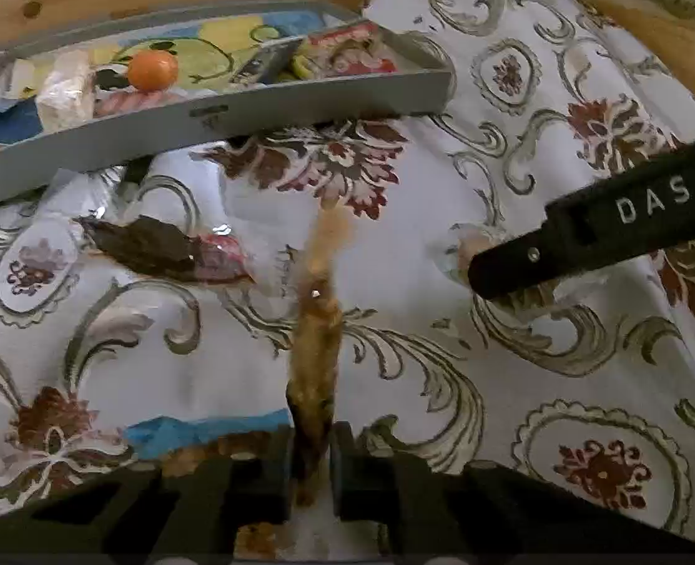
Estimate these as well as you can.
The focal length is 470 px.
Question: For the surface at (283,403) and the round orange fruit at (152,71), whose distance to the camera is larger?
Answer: the round orange fruit at (152,71)

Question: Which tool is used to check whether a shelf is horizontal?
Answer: A spirit level.

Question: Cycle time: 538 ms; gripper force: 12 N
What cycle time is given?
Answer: 538 ms

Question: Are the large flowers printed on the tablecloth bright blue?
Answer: No, they're dark red.

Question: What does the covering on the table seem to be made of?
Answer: It seems to be made of printed fabric.

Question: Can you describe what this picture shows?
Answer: A dark gripper holds a long brownish item over a floral-patterned cloth, with wrapped items lying around and a grey tray of assorted things behind.

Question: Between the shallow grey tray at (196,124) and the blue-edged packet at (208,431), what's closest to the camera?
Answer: the blue-edged packet

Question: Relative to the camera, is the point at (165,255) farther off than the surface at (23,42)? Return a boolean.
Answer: false

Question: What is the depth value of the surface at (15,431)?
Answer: 151 millimeters

